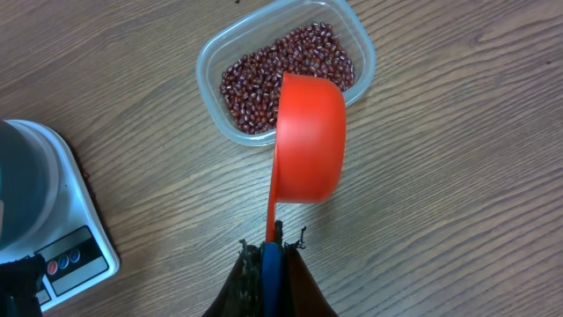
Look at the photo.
Question: How far is pixel 132,160 from where the picture was taken? I need it in millimetres. Tell me briefly.
Answer: In camera coordinates, pixel 132,160 has a depth of 338 mm.

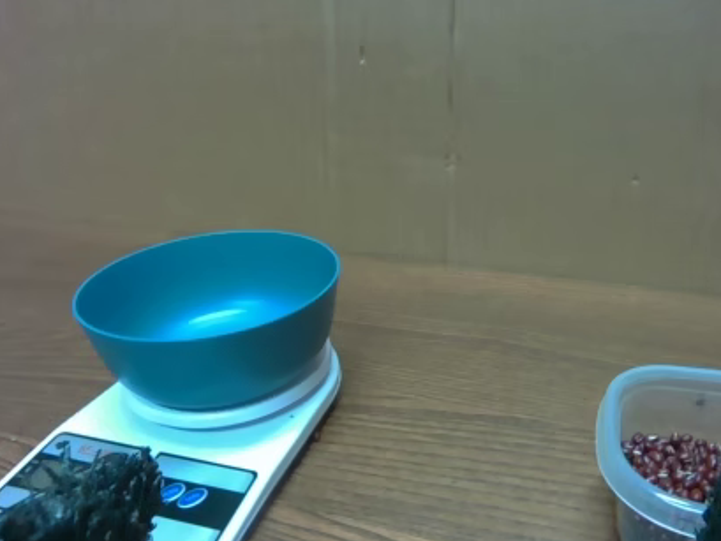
Question: How far is pixel 563,388 from where the picture was taken? I need it in millimetres. Tell me briefly.
Answer: In camera coordinates, pixel 563,388 has a depth of 422 mm.

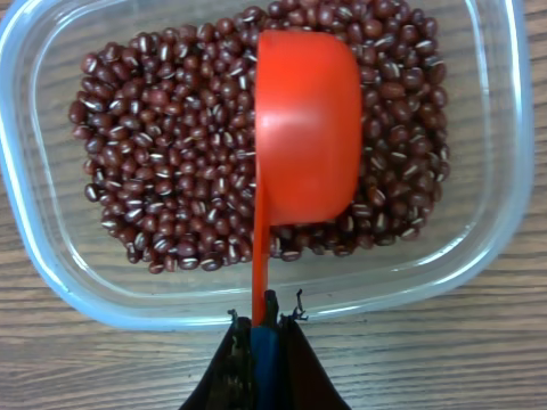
Question: How far is pixel 399,228 from where the picture was taken? I need it in millimetres. Tell me briefly.
Answer: In camera coordinates, pixel 399,228 has a depth of 138 mm.

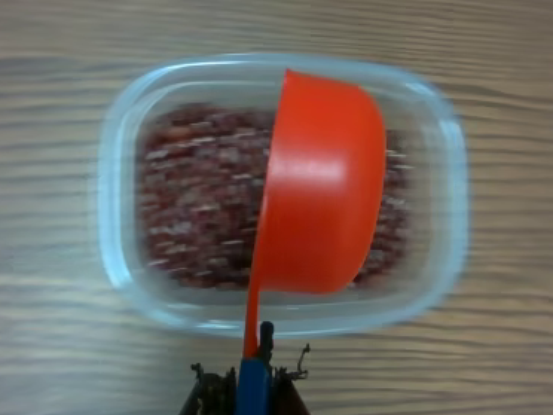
Question: How far is pixel 88,208 from where the picture was taken? I need it in millimetres. Tell me briefly.
Answer: In camera coordinates, pixel 88,208 has a depth of 259 mm.

